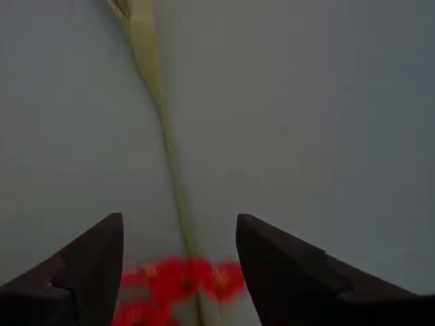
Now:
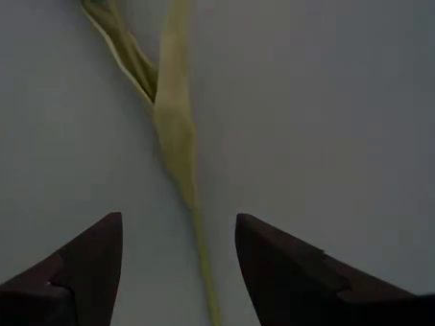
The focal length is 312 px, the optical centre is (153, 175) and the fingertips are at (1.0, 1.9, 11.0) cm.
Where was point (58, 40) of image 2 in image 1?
out of view
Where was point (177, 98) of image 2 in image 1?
[144, 12]
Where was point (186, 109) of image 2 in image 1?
[150, 21]
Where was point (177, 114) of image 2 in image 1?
[144, 24]
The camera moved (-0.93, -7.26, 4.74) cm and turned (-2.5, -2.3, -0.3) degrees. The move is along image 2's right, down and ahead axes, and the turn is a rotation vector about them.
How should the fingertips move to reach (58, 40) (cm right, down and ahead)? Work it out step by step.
Same point in image 1: out of view, so can't triangulate
Depth ≈ 16.7 cm
Right of the camera = (x - centre x) × depth / focal length = (58 - 153) × 16.7 / 312 = -5.1 cm
Down from the camera = (y - centre y) × depth / focal length = (40 - 175) × 16.7 / 312 = -7.2 cm
From the fingertips = (right, down, depth) - fingertips = (-5.1, -7.2, 16.7) - (1.0, 1.9, 11.0) = (-6.1, -9.1, 5.7) cm
Between the fingers? no
